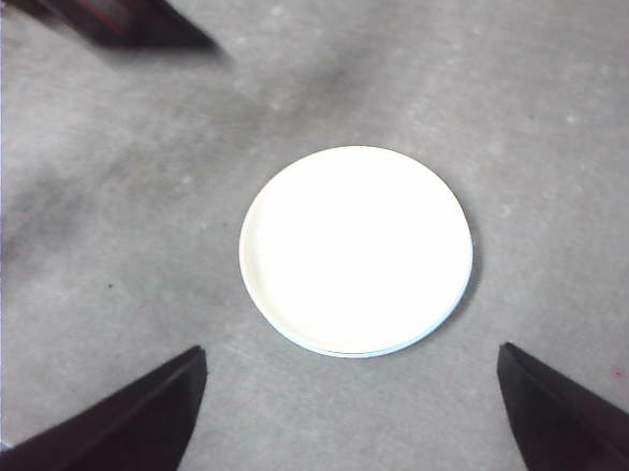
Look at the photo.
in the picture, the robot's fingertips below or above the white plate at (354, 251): Below.
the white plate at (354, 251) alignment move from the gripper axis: 2 mm to the right / 98 mm down.
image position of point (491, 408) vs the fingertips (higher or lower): Lower.
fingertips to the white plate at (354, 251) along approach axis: 316 mm.
